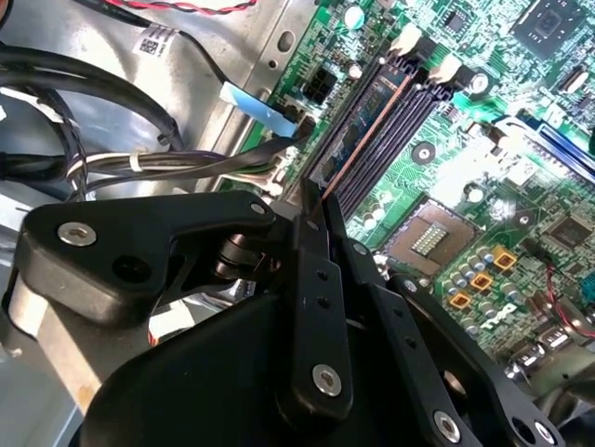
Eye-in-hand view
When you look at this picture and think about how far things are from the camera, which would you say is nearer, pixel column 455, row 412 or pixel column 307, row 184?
Pixel column 455, row 412
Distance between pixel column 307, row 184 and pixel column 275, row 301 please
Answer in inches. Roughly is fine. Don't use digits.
Three inches
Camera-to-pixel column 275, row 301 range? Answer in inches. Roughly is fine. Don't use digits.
Three inches
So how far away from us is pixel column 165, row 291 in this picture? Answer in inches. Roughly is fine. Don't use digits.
Four inches
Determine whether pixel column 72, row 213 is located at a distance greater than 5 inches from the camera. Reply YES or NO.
NO
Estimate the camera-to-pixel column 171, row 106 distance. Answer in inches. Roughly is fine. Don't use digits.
Seven inches
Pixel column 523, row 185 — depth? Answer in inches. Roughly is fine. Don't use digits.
Eight inches
